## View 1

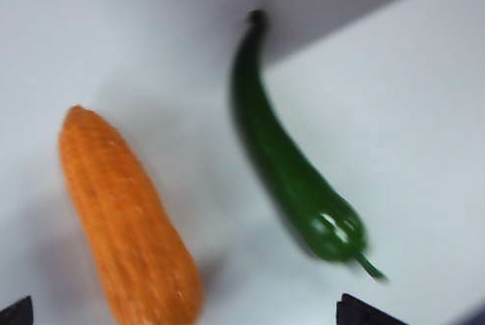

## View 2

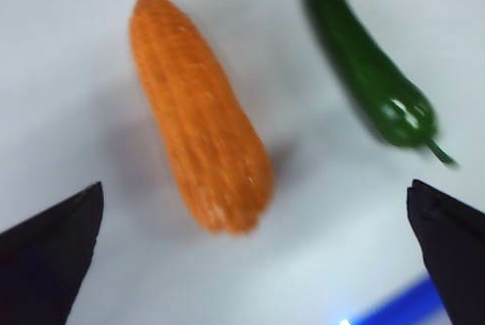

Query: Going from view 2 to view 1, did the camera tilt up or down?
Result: up
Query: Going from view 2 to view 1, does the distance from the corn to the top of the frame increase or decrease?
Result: increase
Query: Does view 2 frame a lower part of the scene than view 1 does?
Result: yes
